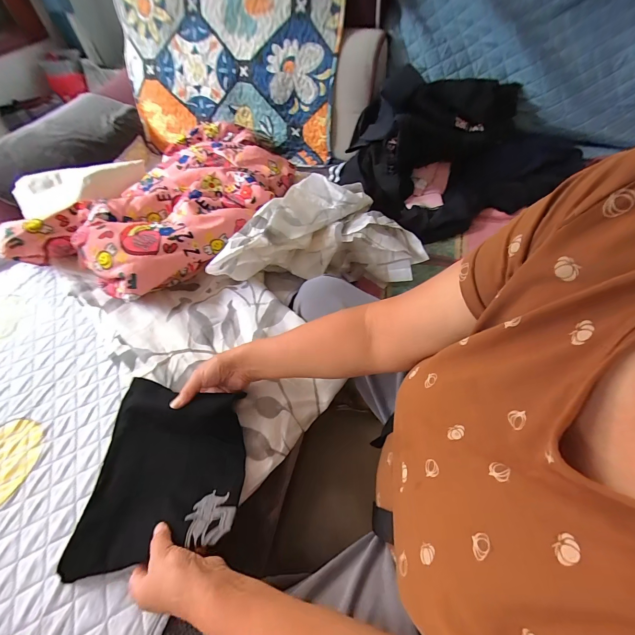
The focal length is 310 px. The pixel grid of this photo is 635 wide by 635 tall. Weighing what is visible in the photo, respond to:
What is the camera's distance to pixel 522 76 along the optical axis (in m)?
0.78

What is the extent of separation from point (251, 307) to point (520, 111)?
841 mm

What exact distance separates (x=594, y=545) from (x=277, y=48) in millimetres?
1154

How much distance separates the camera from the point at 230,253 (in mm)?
565

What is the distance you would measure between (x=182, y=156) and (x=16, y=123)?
176.6cm

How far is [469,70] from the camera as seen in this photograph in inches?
31.25

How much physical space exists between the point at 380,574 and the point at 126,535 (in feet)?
1.09

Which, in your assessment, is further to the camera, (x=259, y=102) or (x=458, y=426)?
(x=259, y=102)

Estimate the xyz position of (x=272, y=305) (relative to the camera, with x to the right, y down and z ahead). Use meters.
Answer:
(-0.084, -0.022, 0.585)

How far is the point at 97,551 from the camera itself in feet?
1.33

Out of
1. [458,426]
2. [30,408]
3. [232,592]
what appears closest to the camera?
[458,426]

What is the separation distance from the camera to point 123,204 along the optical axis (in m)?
0.69

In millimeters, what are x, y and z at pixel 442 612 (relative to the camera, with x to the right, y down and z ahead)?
(87, 205, 218)

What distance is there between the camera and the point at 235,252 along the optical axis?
22.35 inches

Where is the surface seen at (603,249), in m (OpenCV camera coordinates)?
(0.172, -0.041, 0.189)

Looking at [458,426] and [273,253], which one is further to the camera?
[273,253]

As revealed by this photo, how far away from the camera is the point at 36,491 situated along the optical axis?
47.1 cm

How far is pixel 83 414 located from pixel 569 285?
689 millimetres

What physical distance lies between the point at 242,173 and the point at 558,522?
0.77 meters

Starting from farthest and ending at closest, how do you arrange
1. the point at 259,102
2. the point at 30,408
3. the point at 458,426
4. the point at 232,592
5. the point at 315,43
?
1. the point at 259,102
2. the point at 315,43
3. the point at 30,408
4. the point at 232,592
5. the point at 458,426

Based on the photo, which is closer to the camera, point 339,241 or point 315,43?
point 339,241

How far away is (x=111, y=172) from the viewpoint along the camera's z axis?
0.83 meters

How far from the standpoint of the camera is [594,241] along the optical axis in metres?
0.19
